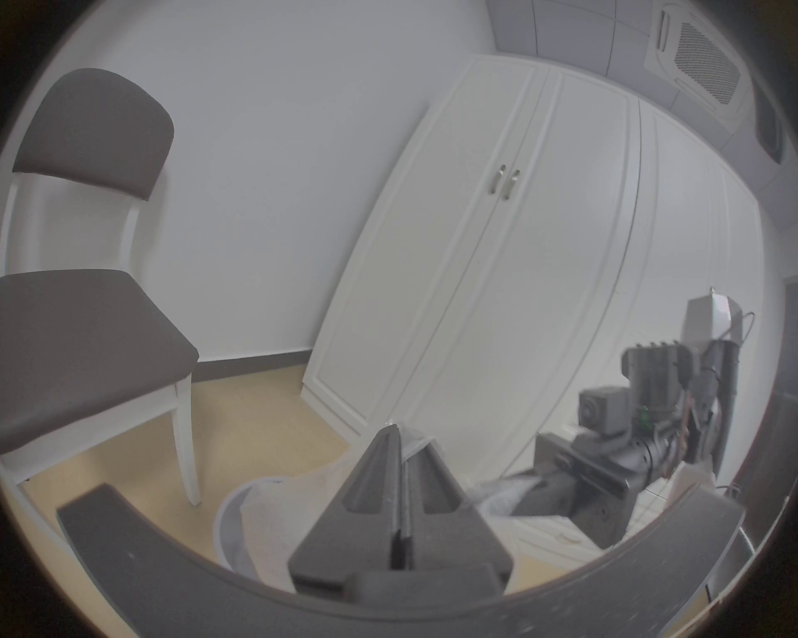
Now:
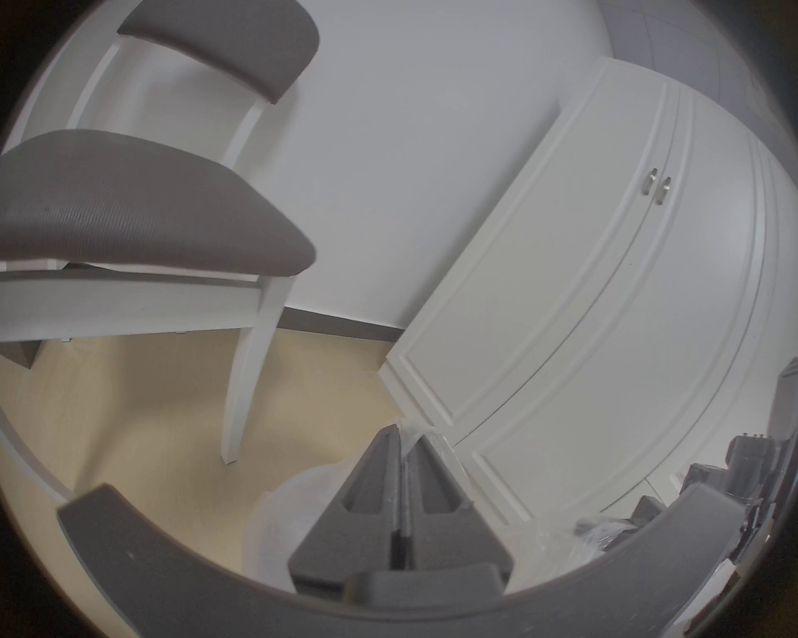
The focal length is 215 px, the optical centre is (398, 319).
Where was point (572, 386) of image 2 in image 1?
[447, 372]
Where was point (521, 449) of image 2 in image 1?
[424, 430]
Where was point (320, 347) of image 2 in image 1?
[243, 388]
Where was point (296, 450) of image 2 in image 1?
[244, 481]
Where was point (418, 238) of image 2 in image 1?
[304, 269]
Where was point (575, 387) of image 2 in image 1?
[449, 372]
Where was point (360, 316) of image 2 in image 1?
[272, 350]
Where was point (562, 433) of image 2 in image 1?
[451, 410]
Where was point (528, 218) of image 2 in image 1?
[387, 238]
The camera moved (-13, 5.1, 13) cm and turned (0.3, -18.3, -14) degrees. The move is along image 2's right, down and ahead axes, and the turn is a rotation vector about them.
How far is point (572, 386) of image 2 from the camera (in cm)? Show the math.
In image 1: (447, 372)
Lens distortion: too large to triangulate
Depth: about 40.9 cm
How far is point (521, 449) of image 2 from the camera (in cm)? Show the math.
In image 1: (424, 430)
Lens distortion: too large to triangulate
Depth: about 45.6 cm
